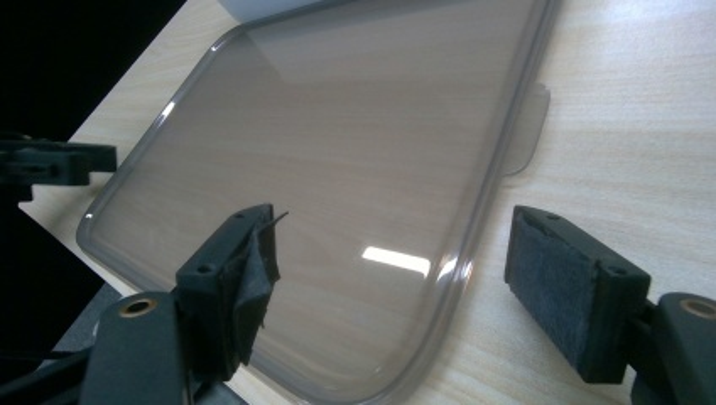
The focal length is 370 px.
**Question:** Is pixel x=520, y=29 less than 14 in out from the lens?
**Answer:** Yes.

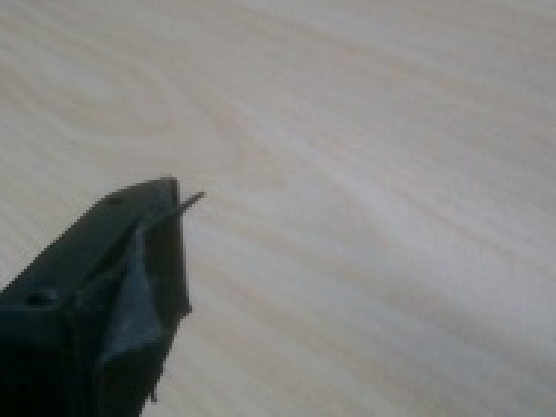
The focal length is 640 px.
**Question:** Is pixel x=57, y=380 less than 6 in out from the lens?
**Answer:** Yes.

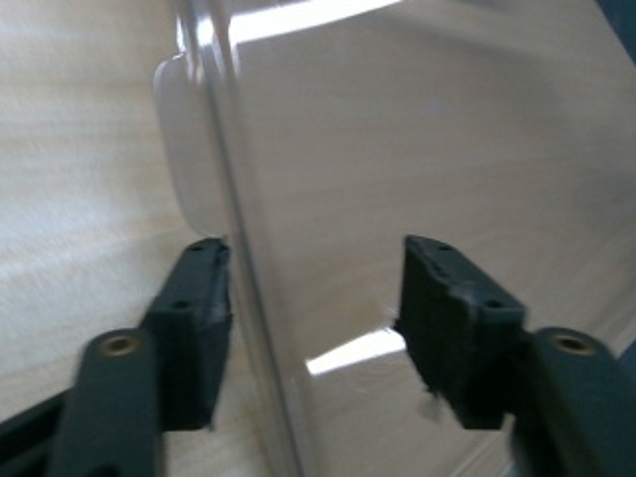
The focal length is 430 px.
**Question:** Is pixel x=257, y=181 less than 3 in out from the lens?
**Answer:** No.

